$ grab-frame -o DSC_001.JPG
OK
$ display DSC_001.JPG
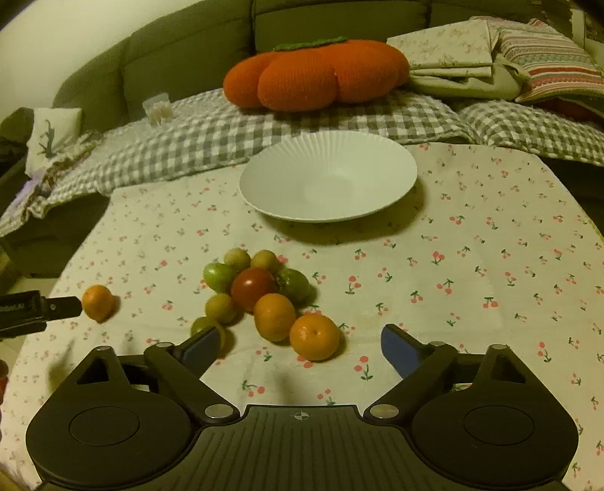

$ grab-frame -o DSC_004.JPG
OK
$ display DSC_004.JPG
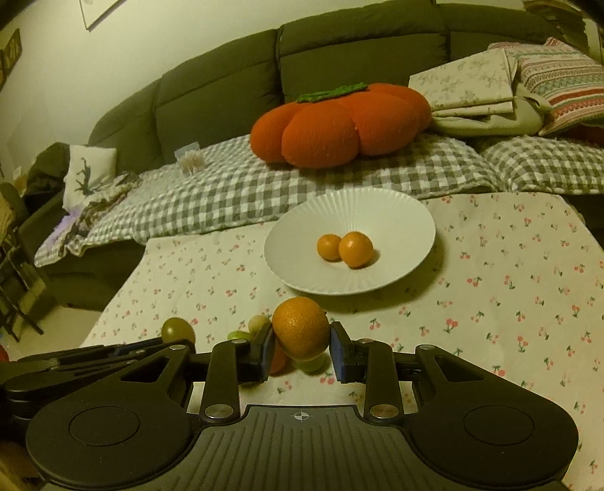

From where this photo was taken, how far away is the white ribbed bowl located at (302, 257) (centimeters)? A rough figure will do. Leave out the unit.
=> 36
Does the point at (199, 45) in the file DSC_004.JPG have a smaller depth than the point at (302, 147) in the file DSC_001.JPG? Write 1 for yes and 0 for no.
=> 0
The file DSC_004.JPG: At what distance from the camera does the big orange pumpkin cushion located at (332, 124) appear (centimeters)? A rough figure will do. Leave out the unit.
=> 40
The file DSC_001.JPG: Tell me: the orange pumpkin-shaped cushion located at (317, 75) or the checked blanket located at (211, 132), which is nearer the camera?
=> orange pumpkin-shaped cushion
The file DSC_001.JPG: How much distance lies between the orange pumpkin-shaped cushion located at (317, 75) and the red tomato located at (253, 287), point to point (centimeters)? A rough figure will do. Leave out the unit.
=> 34
